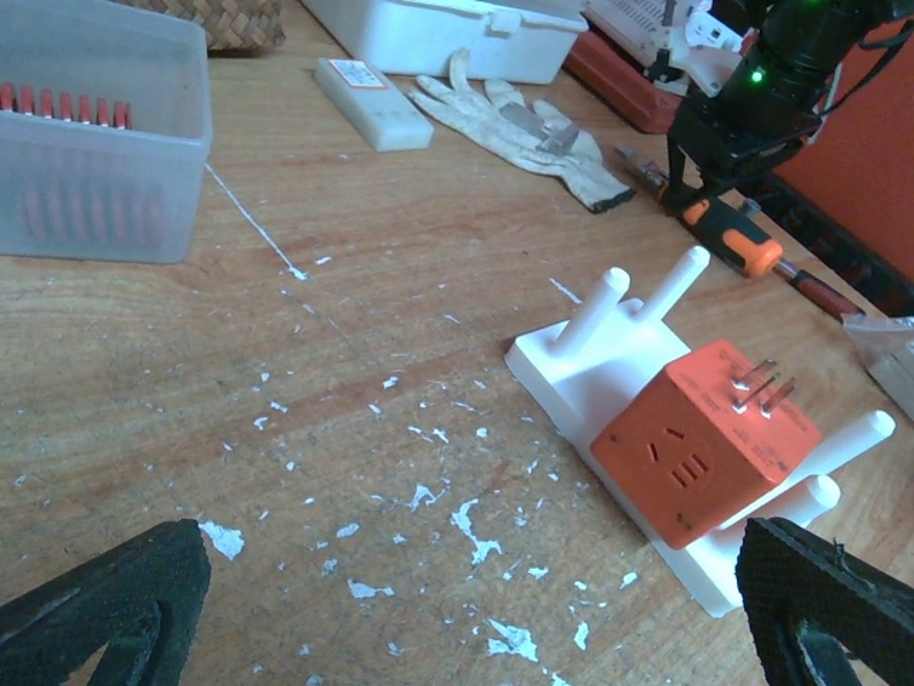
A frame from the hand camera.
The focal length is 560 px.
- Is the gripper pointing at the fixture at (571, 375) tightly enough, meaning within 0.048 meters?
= No
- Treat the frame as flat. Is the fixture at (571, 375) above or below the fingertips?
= Above
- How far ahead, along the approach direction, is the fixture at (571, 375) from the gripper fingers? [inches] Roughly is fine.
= 7
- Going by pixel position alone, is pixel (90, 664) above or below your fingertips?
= Below
